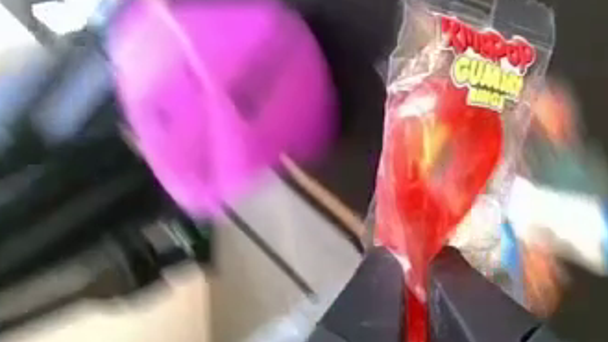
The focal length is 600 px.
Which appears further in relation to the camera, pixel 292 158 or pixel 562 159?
pixel 292 158

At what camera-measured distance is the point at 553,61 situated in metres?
0.35

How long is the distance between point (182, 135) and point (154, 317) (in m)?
2.90

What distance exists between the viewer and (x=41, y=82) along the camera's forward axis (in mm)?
646

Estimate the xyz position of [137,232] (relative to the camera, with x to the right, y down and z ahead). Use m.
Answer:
(-0.209, 0.078, 0.788)

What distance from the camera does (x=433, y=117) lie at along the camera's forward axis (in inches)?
3.85

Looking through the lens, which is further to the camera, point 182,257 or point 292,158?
point 182,257

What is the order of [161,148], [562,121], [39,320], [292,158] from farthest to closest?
[39,320]
[161,148]
[292,158]
[562,121]

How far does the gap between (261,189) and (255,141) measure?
0.884 feet

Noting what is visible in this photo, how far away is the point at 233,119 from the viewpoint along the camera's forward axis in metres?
0.45

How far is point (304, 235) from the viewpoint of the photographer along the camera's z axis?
0.68 m

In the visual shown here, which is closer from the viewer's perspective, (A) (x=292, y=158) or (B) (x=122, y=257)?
(A) (x=292, y=158)

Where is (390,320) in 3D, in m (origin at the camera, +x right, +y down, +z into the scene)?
(0.011, 0.019, 0.074)

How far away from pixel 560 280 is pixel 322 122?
0.23 m

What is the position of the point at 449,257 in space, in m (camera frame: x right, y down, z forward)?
(0.024, 0.014, 0.095)

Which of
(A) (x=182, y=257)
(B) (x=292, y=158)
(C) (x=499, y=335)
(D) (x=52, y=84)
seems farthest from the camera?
(A) (x=182, y=257)

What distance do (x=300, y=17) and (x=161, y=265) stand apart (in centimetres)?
44.6

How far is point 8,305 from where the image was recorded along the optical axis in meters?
0.71

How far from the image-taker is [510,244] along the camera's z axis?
0.42 metres

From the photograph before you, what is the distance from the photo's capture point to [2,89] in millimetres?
654

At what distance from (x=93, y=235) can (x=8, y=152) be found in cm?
15.3

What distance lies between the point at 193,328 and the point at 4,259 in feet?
9.50

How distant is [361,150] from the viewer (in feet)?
1.75
